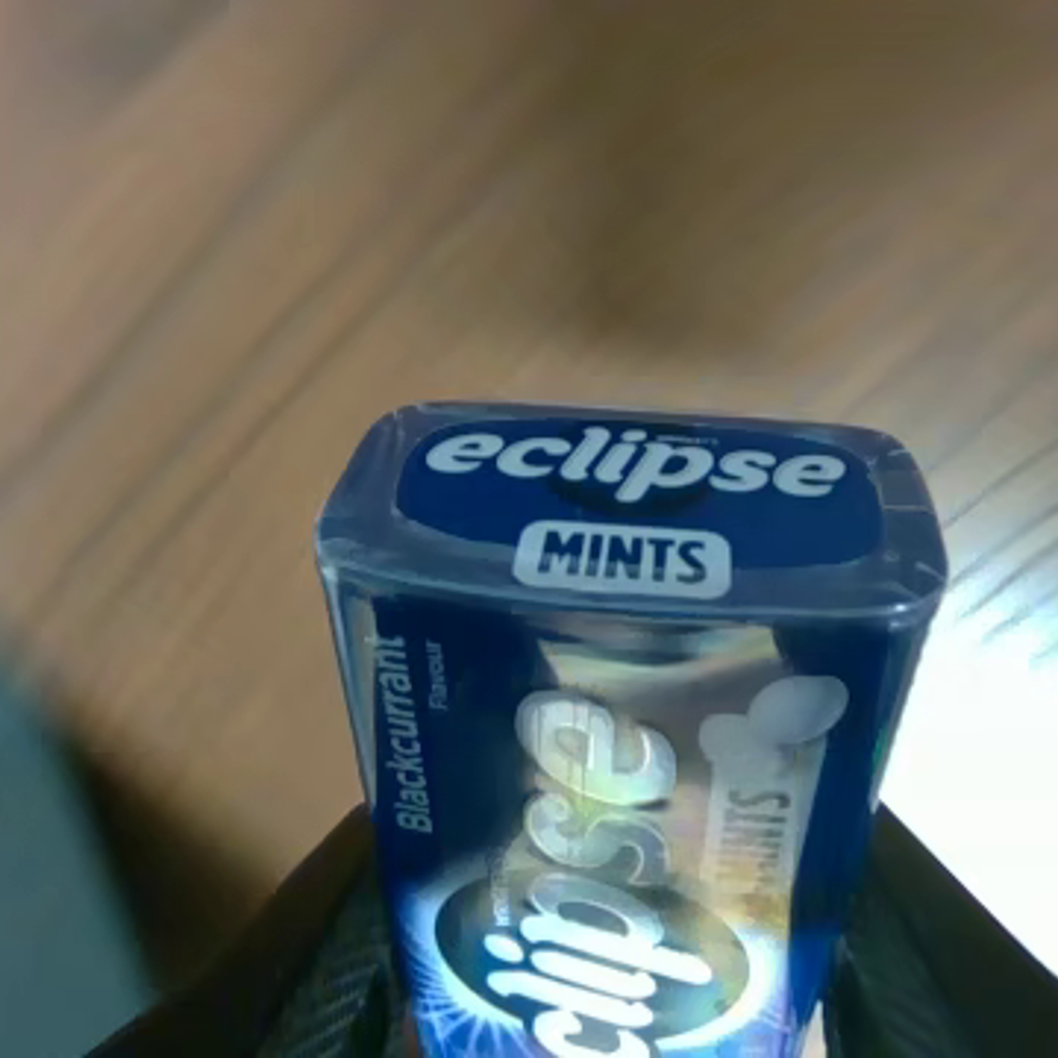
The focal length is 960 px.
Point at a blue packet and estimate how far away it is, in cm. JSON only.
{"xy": [636, 586], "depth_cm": 6.0}
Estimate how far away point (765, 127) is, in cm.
14.1
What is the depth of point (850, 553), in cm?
6.2
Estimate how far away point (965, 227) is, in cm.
13.9
